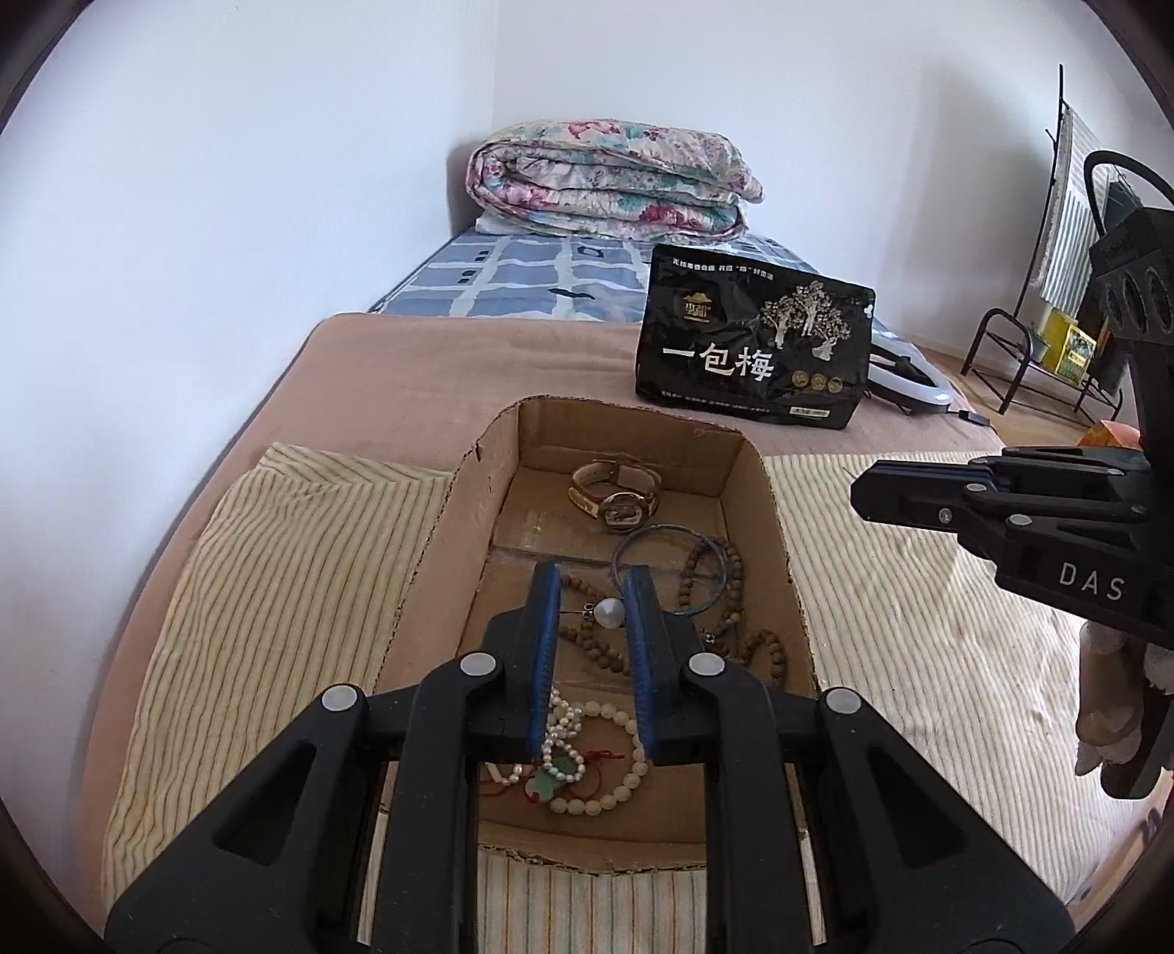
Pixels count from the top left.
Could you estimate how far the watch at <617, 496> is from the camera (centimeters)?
29.1 cm

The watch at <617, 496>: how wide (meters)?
0.061 m

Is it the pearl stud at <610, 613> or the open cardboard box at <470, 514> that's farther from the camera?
the open cardboard box

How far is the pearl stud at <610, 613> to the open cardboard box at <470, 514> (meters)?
0.146 m

